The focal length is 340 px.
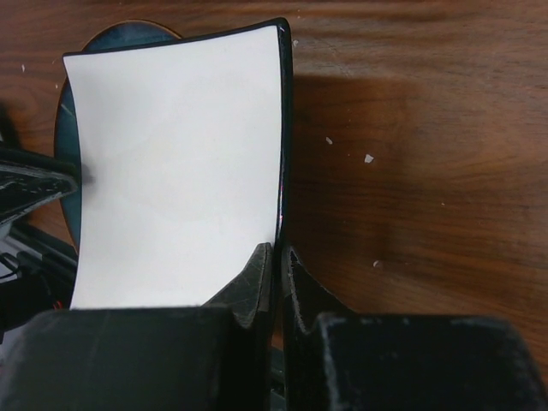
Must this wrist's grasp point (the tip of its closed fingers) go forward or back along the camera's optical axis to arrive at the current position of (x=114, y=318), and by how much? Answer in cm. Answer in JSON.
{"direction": "back", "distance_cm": 11.6}

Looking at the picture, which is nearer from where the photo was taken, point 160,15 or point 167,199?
point 167,199

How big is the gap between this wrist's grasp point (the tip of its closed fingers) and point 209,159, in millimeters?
59

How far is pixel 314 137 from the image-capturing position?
213 mm

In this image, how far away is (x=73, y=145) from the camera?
0.269 meters

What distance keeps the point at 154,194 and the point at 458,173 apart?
0.561 ft

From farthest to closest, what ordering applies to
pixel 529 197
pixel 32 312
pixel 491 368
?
pixel 32 312 → pixel 529 197 → pixel 491 368

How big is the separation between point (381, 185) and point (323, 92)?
0.067m

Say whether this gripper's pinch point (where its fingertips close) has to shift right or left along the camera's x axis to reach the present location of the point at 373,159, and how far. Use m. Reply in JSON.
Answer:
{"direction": "right", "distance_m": 0.055}

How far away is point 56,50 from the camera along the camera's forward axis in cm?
37.3

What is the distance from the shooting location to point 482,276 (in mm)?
173

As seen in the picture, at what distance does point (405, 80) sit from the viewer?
0.178m

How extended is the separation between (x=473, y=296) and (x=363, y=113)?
0.117m

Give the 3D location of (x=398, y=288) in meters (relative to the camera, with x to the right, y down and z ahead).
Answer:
(0.070, 0.046, 0.200)

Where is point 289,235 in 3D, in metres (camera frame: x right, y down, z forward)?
(0.006, 0.017, 0.237)

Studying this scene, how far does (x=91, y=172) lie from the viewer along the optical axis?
0.250 metres

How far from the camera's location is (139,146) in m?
0.207

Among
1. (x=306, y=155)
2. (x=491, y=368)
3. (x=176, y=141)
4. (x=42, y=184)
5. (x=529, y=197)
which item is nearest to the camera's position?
(x=491, y=368)

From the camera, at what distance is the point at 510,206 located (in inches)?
6.35

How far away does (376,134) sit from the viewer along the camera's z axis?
19.1cm

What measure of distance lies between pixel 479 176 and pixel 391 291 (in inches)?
3.21

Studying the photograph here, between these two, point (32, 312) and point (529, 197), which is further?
point (32, 312)

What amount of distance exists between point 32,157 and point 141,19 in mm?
146

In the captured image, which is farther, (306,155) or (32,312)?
(32,312)

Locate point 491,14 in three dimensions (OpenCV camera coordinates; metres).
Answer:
(0.097, -0.090, 0.153)

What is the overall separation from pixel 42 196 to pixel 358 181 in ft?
0.744

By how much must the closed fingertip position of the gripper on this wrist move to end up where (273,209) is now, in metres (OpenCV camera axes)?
(-0.002, -0.019, -0.004)
